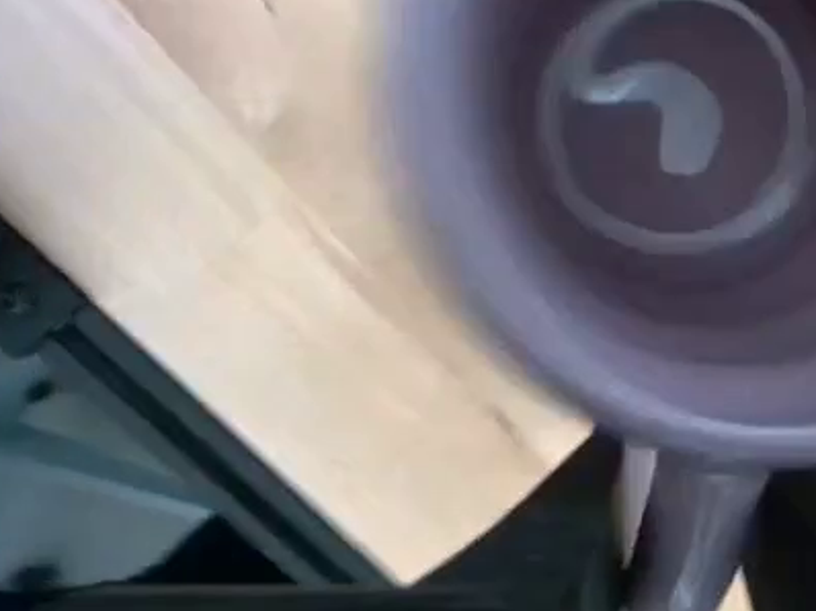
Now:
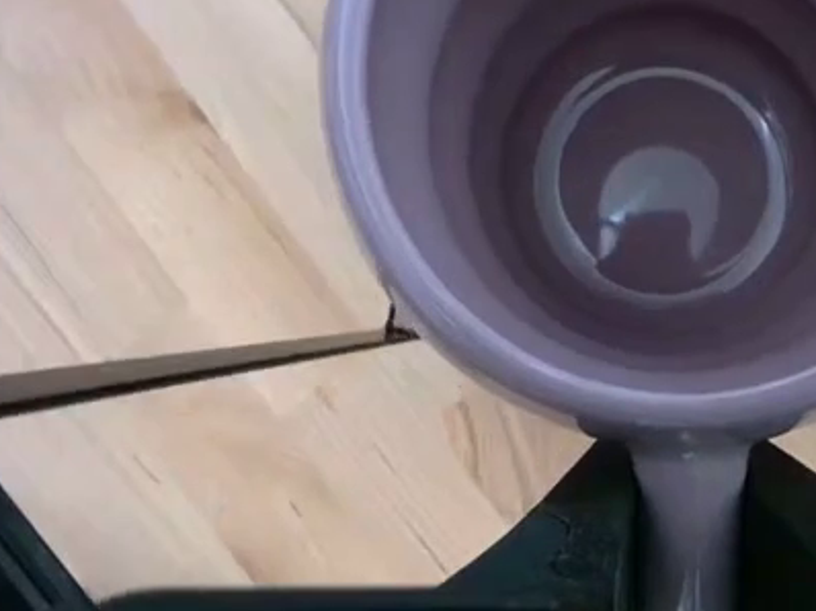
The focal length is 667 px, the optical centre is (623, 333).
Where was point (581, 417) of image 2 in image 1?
moved
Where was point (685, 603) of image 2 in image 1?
moved
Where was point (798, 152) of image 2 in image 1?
moved
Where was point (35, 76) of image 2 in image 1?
out of view
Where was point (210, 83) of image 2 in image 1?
out of view
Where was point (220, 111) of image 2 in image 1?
out of view
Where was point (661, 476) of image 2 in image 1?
moved
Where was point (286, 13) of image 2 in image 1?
out of view
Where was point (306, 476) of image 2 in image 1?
out of view
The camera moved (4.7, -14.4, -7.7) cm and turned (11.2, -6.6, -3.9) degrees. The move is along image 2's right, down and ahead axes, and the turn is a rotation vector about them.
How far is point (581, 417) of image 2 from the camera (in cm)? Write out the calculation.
Match in image 1: it moved, so can't triangulate
Estimated depth ≈ 7.3 cm
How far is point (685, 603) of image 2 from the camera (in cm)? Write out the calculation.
Match in image 1: it moved, so can't triangulate
Estimated depth ≈ 8.3 cm
